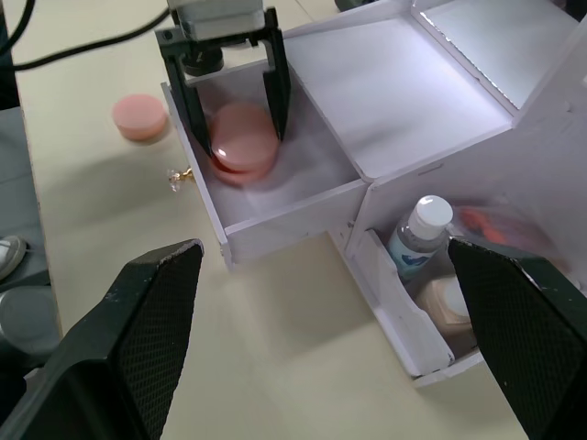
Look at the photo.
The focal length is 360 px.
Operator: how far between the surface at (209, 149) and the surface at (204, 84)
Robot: 54mm
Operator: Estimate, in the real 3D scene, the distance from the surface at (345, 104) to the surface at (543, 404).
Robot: 228mm
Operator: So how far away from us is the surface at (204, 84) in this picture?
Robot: 282mm
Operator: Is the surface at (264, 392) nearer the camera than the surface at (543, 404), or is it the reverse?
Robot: The surface at (543, 404)
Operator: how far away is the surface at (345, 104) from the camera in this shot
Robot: 261mm
